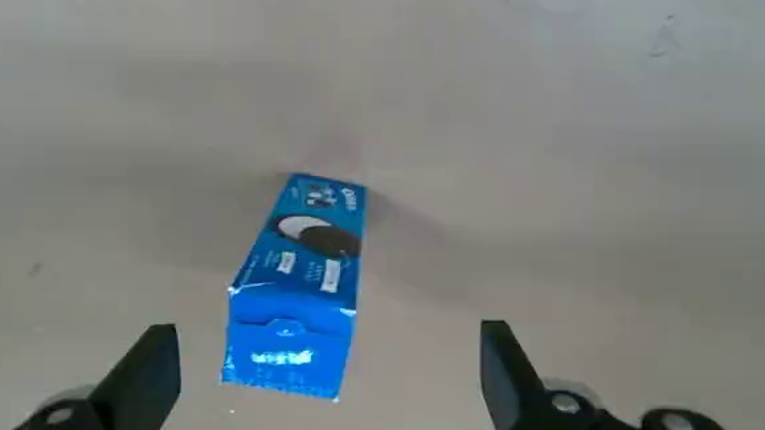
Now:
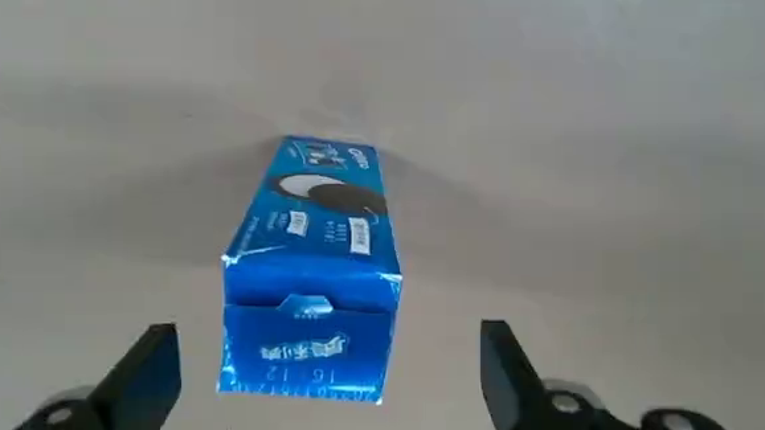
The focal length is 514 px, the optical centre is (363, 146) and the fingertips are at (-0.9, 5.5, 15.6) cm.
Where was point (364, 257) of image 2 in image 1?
[331, 294]
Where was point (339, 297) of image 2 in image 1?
[309, 322]
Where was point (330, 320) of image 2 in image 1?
[302, 338]
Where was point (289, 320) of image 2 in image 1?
[273, 336]
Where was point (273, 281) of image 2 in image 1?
[263, 307]
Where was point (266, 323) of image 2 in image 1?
[257, 336]
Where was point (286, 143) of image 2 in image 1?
[291, 182]
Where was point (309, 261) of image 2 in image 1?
[290, 295]
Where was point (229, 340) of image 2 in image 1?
[230, 346]
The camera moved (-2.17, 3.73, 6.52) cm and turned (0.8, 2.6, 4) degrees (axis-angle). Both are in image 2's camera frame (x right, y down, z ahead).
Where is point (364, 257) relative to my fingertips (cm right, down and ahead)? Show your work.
In image 1: (331, 294)
Lens distortion: small
With the camera's turn undone = (331, 294) rotated by (-0.8, -2.6, -4) degrees = (318, 305)
Shift in y = 305 - 257 = 48 px
Pixels from centre = 305 - 146 = 159 px
Depth = (focal length × move down - pixels from centre × move ahead) / shift = (514 × 3.73 - 159 × 6.52) / 48 = (1917.22 - 1036.68) / 48 = 880.54 / 48 = 18.3 cm
Right of the camera = (x - centre x) × depth / focal length = (364 - 363) × 18.3 / 514 = 0.0 cm
Down from the camera = (y - centre y) × depth / focal length = (257 - 146) × 18.3 / 514 = 4.0 cm
Offset = (right, down, depth) - fingertips = (0.0, 4.0, 18.3) - (-0.9, 5.5, 15.6) = (0.9, -1.5, 2.7) cm
Between the fingers? no
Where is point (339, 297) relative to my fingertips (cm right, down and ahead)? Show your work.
In image 1: (309, 322)
Lens distortion: small
With the camera's turn undone = (309, 322) rotated by (-0.8, -2.6, -4) degrees = (298, 335)
Shift in x = 298 - 339 = -41 px
Pixels from centre = 298 - 363 = -65 px
Depth = (focal length × move right - pixels from centre × move ahead) / shift = (514 × (-2.17) - (-65) × 6.52) / (-41) = (-1115.38 - (-423.8)) / (-41) = -691.58 / (-41) = 16.9 cm
Right of the camera = (x - centre x) × depth / focal length = (339 - 363) × 16.9 / 514 = -0.8 cm
Down from the camera = (y - centre y) × depth / focal length = (297 - 146) × 16.9 / 514 = 5.0 cm
Offset = (right, down, depth) - fingertips = (-0.8, 5.0, 16.9) - (-0.9, 5.5, 15.6) = (0.1, -0.5, 1.3) cm
Between the fingers? maybe
